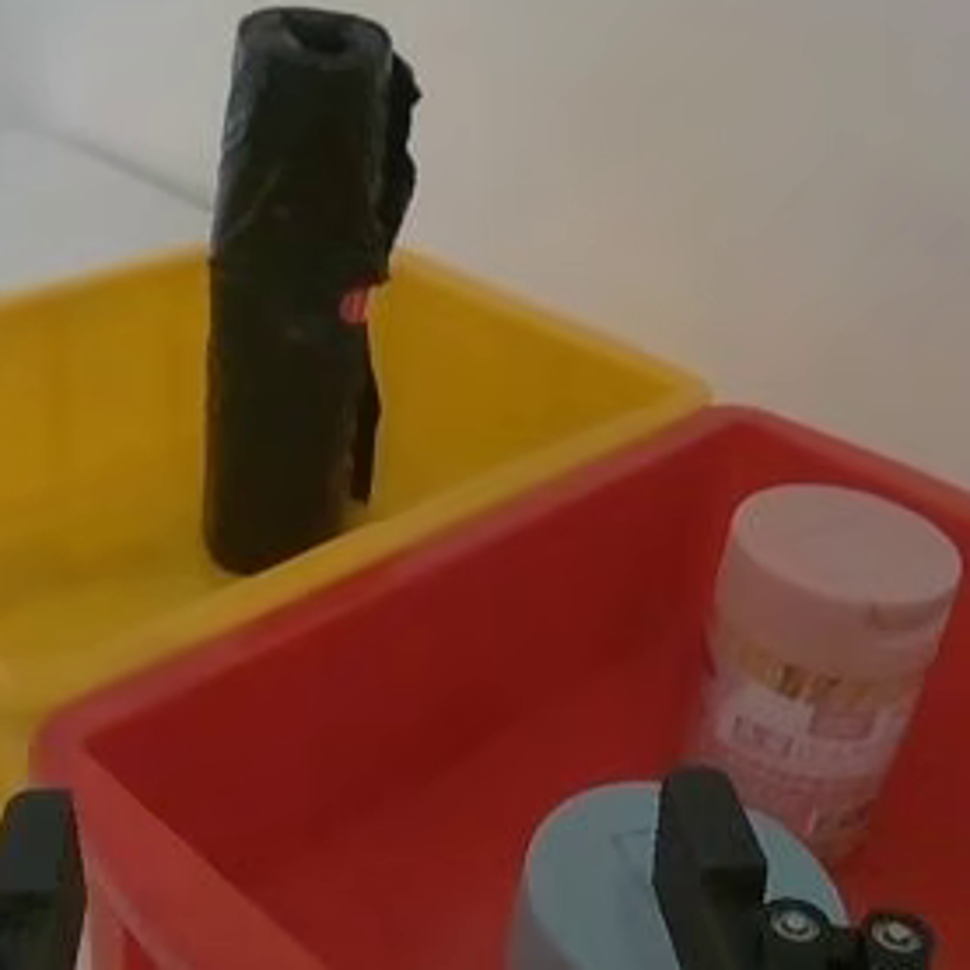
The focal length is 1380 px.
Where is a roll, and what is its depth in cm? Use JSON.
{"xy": [306, 285], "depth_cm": 36.4}
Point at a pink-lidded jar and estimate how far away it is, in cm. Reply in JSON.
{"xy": [824, 646], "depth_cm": 28.9}
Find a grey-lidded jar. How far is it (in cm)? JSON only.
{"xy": [618, 950], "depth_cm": 19.9}
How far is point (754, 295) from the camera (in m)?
0.477
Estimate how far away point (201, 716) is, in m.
0.274
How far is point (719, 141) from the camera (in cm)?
46.8
